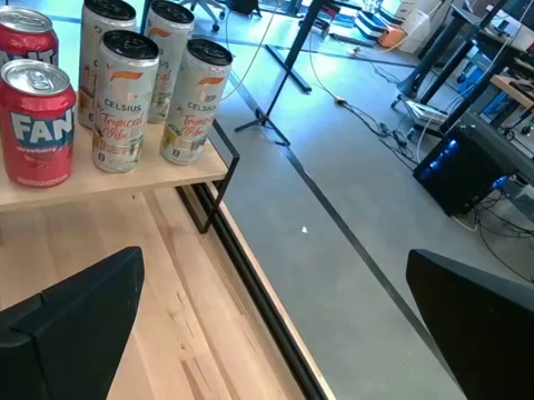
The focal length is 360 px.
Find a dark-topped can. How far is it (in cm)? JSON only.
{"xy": [205, 68], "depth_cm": 39.7}
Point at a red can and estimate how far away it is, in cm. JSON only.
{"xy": [19, 29], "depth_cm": 35.9}
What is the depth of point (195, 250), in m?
0.59
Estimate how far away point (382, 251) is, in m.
2.12
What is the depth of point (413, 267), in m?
0.11
